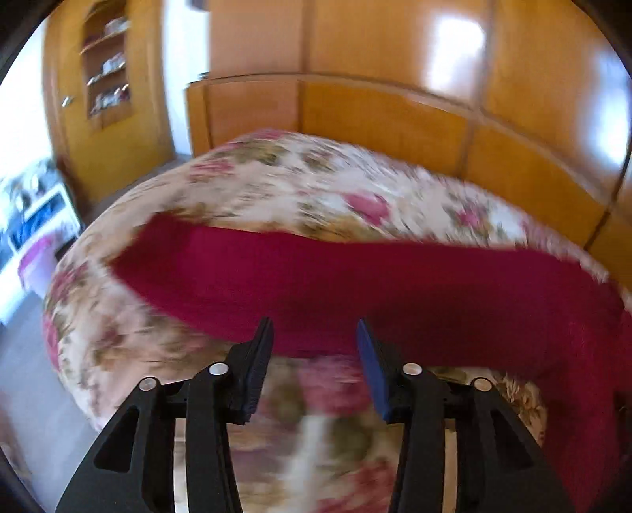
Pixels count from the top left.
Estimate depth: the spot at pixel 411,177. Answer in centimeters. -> Roughly 34.2cm from the viewpoint.
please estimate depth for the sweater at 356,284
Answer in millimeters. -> It's about 171mm away.
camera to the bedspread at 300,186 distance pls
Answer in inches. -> Roughly 11.4in.
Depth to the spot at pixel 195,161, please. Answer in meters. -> It's roughly 0.289m from the lens.
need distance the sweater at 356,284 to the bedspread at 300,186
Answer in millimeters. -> About 169mm, straight-line.
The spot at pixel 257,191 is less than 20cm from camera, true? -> no
